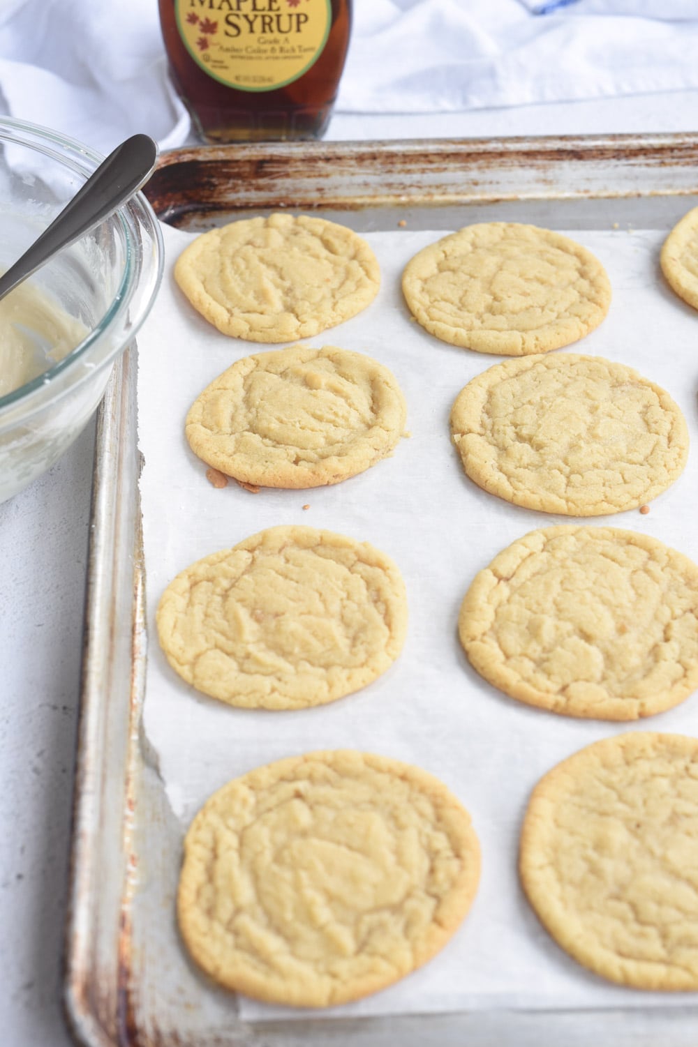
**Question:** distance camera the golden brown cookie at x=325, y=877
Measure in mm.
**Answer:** 423 mm

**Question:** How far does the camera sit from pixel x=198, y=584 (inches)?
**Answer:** 19.5 in

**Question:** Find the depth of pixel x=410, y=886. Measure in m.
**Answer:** 0.425 m

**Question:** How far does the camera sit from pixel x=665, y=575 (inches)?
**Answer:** 19.6 in

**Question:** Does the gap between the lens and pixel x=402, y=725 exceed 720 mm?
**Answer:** No

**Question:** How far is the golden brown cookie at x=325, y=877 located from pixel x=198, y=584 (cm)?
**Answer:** 11.5 cm

